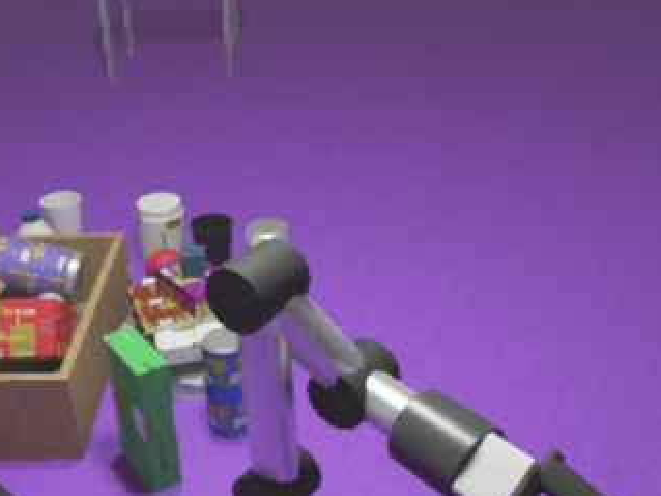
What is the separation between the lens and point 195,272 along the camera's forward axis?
3.271 feet

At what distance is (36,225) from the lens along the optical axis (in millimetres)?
1183

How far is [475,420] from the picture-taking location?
1.976 ft

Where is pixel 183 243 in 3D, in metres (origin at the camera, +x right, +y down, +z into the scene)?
(-0.259, -0.007, 1.314)

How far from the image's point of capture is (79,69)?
2572 mm

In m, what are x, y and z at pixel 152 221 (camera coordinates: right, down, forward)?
(-0.303, -0.046, 1.265)

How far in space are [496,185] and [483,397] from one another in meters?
0.73

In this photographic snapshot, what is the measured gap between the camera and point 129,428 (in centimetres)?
82.2

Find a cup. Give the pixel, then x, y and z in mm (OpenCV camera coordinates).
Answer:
[214,239], at (-187, -13, 1206)

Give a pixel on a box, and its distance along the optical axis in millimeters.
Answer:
[144, 407], 763 millimeters

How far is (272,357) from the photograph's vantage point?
2.041 feet

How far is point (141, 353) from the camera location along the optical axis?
776 mm

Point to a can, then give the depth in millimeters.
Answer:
(222,384), 866 millimeters

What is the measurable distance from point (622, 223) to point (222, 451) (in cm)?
92.7

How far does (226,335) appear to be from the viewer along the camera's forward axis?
872 millimetres
